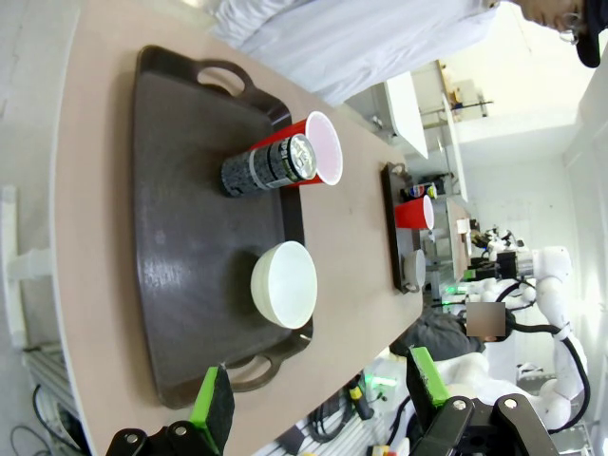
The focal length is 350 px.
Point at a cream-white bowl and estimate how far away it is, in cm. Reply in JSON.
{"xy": [283, 277], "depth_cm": 42.0}
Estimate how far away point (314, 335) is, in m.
0.569
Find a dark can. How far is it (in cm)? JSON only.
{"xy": [286, 161], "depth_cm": 35.3}
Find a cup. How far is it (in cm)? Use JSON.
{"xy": [414, 214], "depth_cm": 99.5}
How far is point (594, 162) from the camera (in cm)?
296.2
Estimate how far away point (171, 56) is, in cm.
33.8
